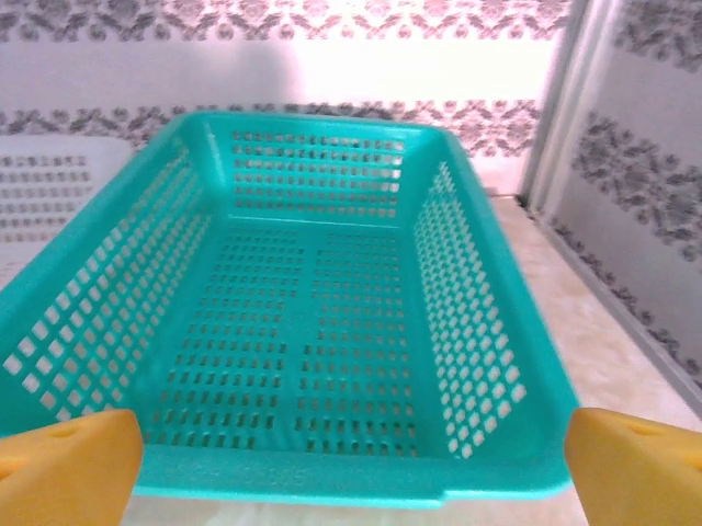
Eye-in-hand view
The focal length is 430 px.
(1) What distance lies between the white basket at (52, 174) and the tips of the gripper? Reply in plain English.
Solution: Measured at the fingertips, my distance to the white basket at (52, 174) is 44.2 centimeters.
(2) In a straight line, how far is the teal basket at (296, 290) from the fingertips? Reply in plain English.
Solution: The teal basket at (296, 290) is located 28.5 centimeters from the end effector's fingertips.
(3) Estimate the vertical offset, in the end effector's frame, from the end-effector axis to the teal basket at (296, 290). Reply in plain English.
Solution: In the tool frame, the vertical correction needed to align with the teal basket at (296, 290) is 10.8 centimeters down.
